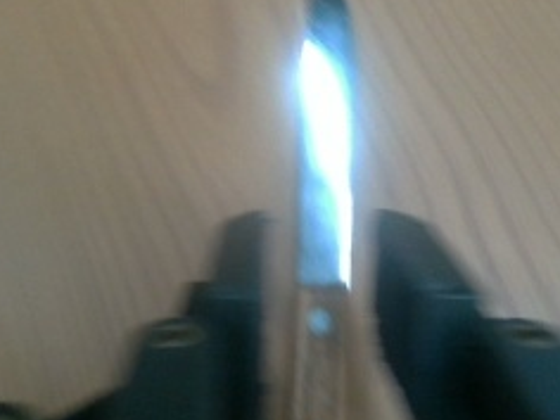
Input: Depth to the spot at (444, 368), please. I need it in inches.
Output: 3.0 inches
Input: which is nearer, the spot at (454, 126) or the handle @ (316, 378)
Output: the handle @ (316, 378)
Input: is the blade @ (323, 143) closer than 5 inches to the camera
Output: no
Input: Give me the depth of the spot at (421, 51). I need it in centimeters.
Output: 15.9 centimeters
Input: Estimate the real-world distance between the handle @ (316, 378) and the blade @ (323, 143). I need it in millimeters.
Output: 67 millimeters
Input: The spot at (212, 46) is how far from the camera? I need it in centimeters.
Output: 16.5 centimeters
